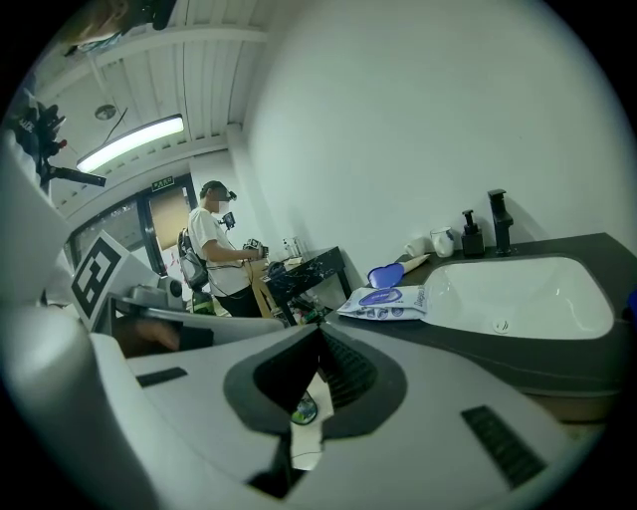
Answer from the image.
Q: So how far away from us is the pack at [384, 302] in this picture?
A: approximately 31.0 centimetres
Q: Pick the farther one: the point at [288, 243] or the point at [430, 269].
A: the point at [288, 243]
Q: The point at [418, 261] vs the point at [350, 206]: is the first one nearer the camera?
A: yes
Q: Looking at this photo, what's the depth of the point at [397, 295]?
A: approximately 31.1 centimetres
